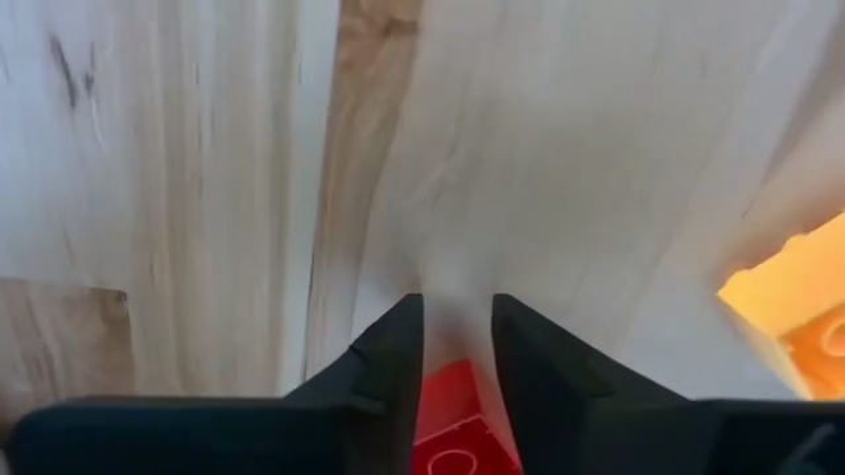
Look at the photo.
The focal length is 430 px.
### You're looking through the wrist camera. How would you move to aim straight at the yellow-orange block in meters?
Translate 0.075 m right and 0.009 m up.

